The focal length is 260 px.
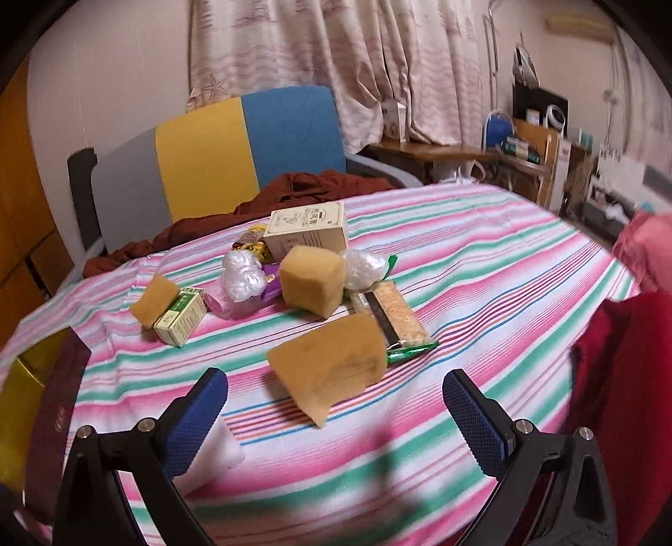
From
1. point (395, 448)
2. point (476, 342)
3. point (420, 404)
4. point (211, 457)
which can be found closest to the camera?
point (211, 457)

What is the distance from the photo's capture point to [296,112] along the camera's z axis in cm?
85.8

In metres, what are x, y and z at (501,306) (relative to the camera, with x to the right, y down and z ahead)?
(0.192, 0.015, 0.253)

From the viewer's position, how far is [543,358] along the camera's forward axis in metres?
0.189

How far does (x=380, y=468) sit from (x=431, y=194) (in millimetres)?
561

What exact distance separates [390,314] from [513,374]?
0.134 m

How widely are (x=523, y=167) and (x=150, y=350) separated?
1.883 metres

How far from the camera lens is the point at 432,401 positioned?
18.3 cm

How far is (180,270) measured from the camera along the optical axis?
1.274ft

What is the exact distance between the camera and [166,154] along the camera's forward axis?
0.751 meters

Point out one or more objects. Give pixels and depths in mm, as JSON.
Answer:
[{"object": "thick sponge", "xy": [313, 279], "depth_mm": 238}, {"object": "bigger carton", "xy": [311, 231], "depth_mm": 297}, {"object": "flat sponge", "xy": [332, 370], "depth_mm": 174}, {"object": "snack bar packet", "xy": [393, 313], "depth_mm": 240}, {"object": "chair", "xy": [219, 164], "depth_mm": 837}, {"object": "small carton", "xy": [181, 319], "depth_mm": 251}]

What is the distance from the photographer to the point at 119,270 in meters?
0.427

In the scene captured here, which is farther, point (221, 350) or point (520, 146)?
point (520, 146)

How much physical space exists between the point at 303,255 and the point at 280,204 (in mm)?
382

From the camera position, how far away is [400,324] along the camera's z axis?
22.9 cm

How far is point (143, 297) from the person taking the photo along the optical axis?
0.237 metres

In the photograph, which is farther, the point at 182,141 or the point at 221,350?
the point at 182,141

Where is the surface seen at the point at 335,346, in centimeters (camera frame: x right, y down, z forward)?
(0.1, 3.7, 18.1)
